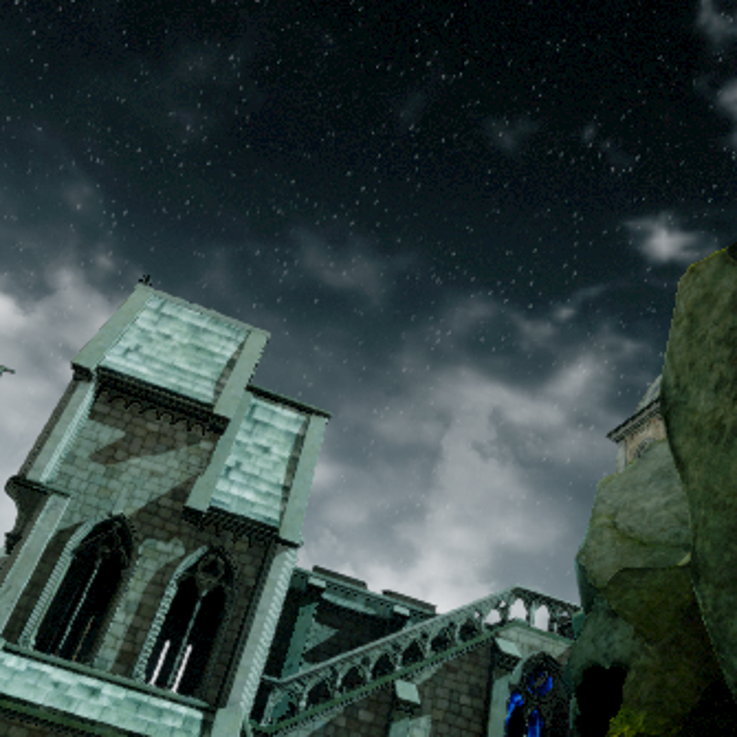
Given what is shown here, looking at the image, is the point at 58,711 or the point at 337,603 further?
the point at 337,603

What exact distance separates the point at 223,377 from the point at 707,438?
20269mm

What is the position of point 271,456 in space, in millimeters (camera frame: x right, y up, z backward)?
(-3478, -3193, -25532)

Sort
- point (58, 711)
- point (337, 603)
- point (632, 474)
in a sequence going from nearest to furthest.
point (632, 474) < point (58, 711) < point (337, 603)

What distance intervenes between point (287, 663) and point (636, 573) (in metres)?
17.0

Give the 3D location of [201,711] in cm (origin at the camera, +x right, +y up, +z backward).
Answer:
(-466, -960, -1976)

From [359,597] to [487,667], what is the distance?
16.8 ft

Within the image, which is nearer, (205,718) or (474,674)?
(205,718)

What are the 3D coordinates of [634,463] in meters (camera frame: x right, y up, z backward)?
(6.53, -2.32, -17.16)

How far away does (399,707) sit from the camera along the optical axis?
21566mm

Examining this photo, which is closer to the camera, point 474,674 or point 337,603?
point 474,674

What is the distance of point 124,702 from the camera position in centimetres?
1908

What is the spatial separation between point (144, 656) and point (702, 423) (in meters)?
17.6

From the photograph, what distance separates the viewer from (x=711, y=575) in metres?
6.90

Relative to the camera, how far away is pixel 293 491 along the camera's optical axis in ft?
79.5

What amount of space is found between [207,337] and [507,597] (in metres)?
14.8

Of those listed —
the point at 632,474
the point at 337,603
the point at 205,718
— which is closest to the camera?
the point at 632,474

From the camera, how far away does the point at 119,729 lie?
60.1 ft

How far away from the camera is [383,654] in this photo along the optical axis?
2505 cm

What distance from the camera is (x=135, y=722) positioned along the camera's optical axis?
1863 cm

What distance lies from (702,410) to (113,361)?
20416mm

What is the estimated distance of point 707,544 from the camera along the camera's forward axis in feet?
23.2

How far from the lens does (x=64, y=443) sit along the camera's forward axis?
22.3 meters
